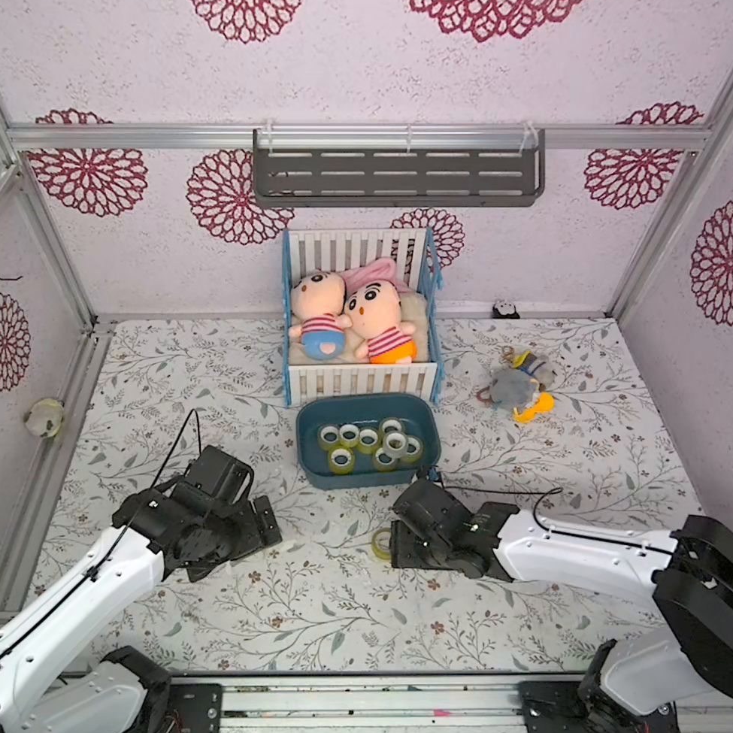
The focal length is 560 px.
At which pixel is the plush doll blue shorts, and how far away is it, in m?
(319, 304), 1.082 m
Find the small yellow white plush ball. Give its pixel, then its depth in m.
(46, 416), 1.047 m
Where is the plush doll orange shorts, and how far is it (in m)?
(374, 313), 1.042 m
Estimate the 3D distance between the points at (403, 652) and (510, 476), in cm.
35.8
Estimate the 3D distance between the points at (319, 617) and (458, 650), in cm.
20.6
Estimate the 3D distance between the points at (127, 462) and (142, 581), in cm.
51.8
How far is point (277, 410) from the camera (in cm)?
108.2
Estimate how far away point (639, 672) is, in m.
0.583
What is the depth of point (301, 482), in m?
0.984
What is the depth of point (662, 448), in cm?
102.8
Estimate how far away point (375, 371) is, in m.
1.029
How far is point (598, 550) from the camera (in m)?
0.523
